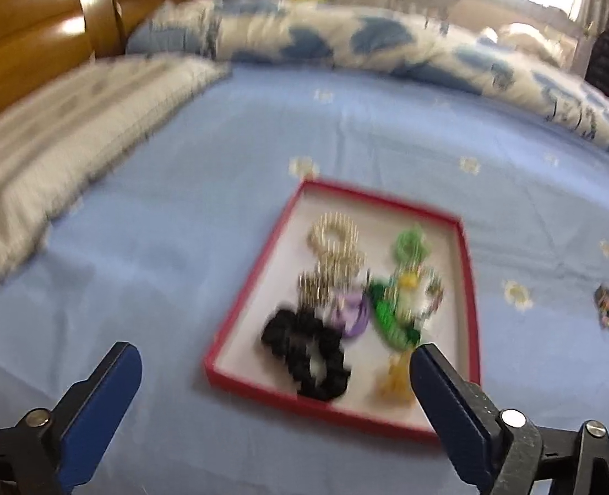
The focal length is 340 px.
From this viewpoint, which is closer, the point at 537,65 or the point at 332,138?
the point at 332,138

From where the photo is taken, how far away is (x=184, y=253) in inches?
13.50

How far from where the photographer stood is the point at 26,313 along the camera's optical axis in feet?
0.815

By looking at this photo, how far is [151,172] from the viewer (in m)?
0.448

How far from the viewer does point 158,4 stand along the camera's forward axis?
94.4 centimetres

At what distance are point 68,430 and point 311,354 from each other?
0.739 ft

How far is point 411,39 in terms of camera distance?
2.736 feet

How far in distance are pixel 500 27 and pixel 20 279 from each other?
215.6cm

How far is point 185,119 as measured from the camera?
0.581 meters

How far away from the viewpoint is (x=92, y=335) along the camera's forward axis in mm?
251

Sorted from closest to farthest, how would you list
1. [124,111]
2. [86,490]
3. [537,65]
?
[86,490] < [124,111] < [537,65]

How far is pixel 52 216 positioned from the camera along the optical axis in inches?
13.47

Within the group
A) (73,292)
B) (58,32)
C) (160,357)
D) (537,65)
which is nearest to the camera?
(160,357)

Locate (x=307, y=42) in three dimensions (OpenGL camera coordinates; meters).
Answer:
(0.018, 0.559, -0.808)

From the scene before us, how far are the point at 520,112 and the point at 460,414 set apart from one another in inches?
42.44

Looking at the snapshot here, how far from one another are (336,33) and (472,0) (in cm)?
103.8

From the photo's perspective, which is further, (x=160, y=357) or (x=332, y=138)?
(x=332, y=138)

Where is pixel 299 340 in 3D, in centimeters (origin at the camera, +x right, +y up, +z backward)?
(-0.4, -7.6, -27.2)

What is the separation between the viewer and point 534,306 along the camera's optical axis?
0.344 m

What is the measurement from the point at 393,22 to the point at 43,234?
1030 mm

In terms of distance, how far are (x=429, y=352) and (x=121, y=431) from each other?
22.5cm

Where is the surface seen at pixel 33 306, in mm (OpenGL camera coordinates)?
(-268, -59, -257)

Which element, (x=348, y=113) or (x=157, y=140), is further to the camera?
(x=348, y=113)
